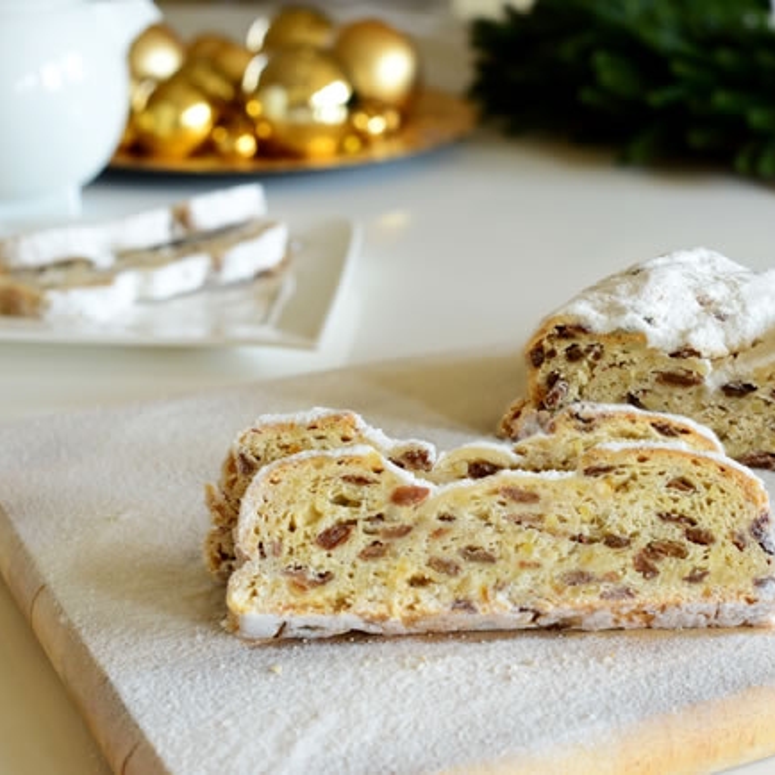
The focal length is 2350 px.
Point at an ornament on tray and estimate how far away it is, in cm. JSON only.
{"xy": [377, 61], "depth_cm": 129.6}
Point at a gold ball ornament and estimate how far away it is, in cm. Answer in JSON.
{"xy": [302, 102], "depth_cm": 122.8}
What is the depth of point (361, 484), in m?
0.786
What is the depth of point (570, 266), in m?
1.139
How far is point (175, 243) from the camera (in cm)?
108.5
